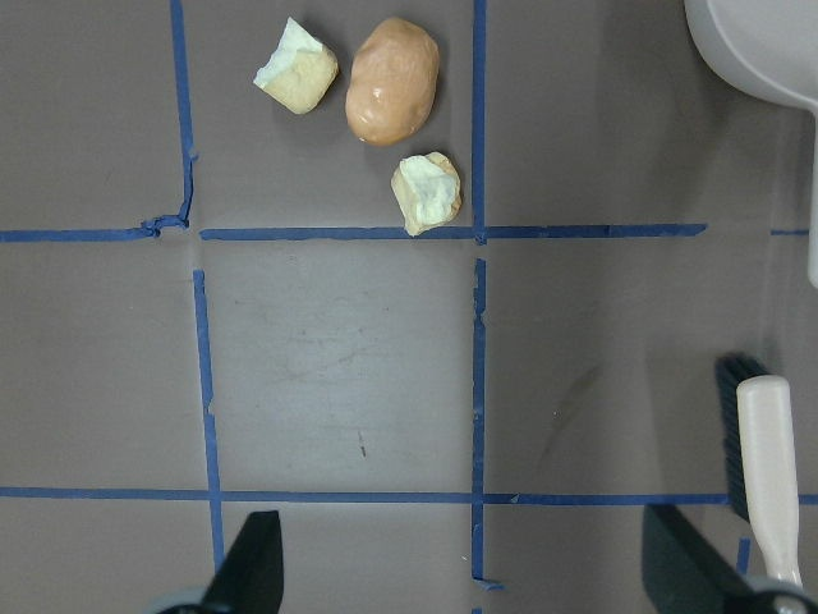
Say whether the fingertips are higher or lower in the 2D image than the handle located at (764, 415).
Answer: Lower.
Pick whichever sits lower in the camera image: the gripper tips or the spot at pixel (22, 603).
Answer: The spot at pixel (22, 603).
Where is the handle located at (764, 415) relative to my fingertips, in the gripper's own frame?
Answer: 0.256 m right, then 0.057 m down, then 0.292 m forward.
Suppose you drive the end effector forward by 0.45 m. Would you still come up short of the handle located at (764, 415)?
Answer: No.
